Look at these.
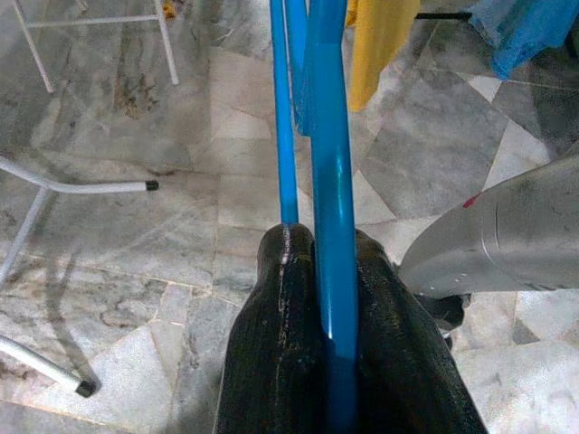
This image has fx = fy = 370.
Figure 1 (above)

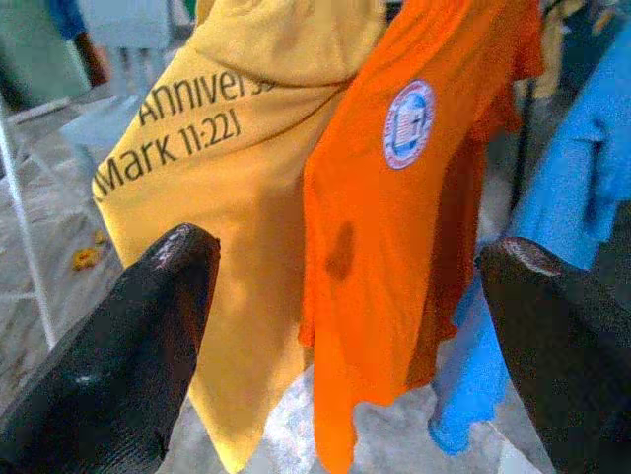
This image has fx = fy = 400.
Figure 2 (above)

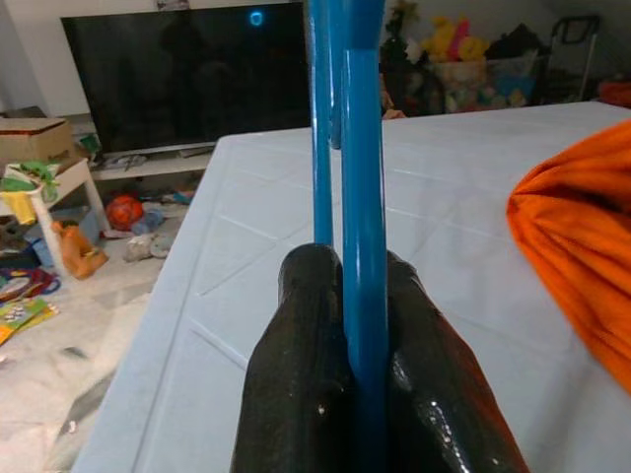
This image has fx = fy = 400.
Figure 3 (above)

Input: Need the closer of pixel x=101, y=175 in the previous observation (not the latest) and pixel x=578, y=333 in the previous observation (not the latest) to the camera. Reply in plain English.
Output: Pixel x=101, y=175 in the previous observation (not the latest) and pixel x=578, y=333 in the previous observation (not the latest) differ in depth, and the closer of them is pixel x=578, y=333 in the previous observation (not the latest).
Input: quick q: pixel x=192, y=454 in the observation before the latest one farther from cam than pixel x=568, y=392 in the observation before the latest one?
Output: Yes.
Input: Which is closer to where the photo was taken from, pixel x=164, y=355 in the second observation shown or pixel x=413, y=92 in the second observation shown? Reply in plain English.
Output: Weighing pixel x=164, y=355 in the second observation shown against pixel x=413, y=92 in the second observation shown for camera distance, the nearer is pixel x=164, y=355 in the second observation shown.
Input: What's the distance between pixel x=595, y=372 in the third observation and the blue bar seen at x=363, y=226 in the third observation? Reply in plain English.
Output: Measured in 3D, the distance from pixel x=595, y=372 in the third observation to the blue bar seen at x=363, y=226 in the third observation is 19.6 centimetres.
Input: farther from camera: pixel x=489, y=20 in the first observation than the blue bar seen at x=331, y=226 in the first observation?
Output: Yes.
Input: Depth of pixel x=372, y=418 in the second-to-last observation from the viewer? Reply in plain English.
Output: The depth of pixel x=372, y=418 in the second-to-last observation is 82.2 centimetres.
